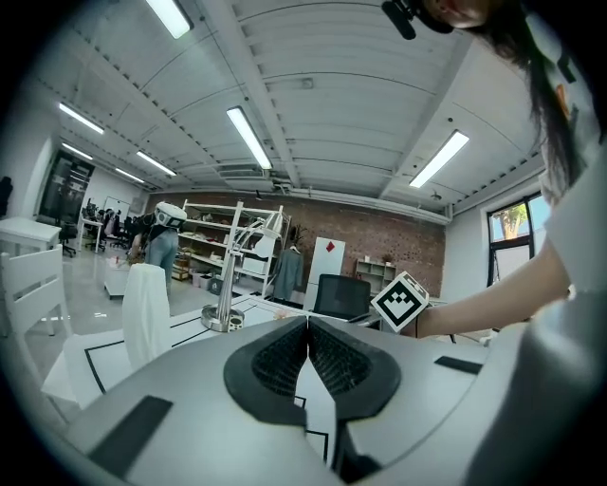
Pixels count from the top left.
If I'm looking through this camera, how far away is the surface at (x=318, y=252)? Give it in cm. 249.2 cm
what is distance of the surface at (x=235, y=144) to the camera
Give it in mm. 2210 mm
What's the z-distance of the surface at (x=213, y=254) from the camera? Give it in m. 2.775 m
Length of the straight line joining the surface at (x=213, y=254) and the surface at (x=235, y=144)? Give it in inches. 89.4 in
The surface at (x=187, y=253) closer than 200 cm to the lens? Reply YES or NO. NO
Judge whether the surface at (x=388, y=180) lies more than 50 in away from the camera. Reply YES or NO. YES
